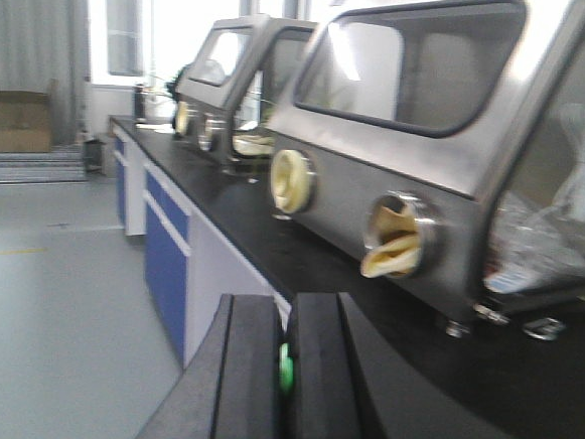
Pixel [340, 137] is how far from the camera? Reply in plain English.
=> Roughly 99.2 centimeters from the viewpoint.
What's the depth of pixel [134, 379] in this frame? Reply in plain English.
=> 179.1 centimeters from the camera.
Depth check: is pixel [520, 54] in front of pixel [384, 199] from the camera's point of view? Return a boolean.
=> true
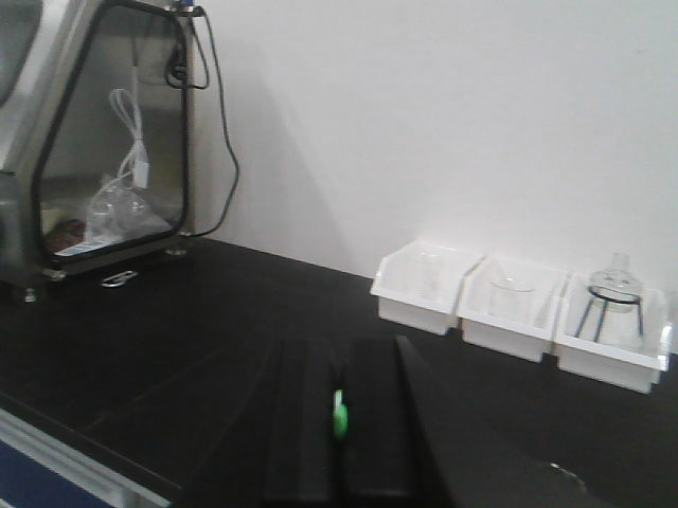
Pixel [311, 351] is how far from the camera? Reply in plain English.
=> Roughly 10.7 centimeters from the viewpoint.
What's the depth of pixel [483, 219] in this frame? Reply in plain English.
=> 109.0 centimeters from the camera.
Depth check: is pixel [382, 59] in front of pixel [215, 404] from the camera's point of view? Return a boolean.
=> false
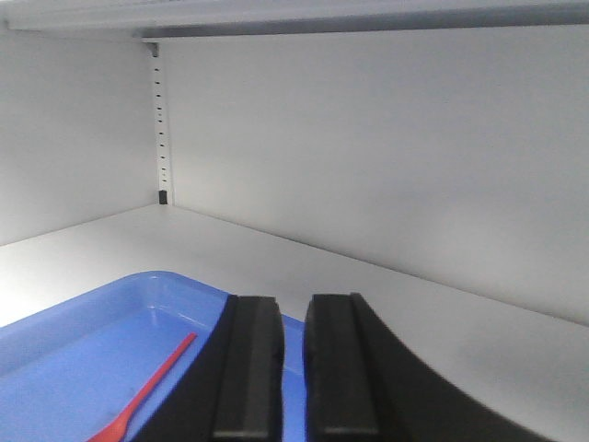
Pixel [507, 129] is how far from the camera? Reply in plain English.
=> Roughly 43.5 centimeters from the viewpoint.
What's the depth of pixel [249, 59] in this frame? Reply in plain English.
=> 60.4 centimeters from the camera.
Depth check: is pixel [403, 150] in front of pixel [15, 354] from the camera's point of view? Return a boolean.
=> false
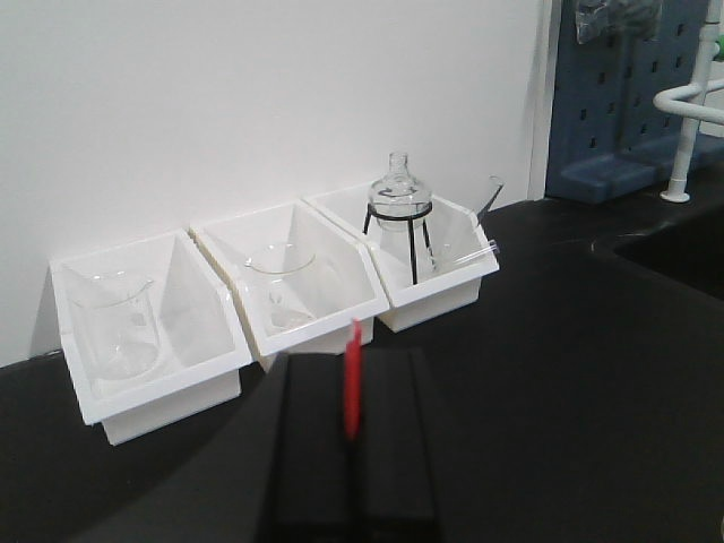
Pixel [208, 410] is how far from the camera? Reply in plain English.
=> Roughly 56.5 centimeters from the viewpoint.
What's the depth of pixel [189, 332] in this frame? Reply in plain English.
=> 66.8 centimeters from the camera.
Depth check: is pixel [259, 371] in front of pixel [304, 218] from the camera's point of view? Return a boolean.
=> true
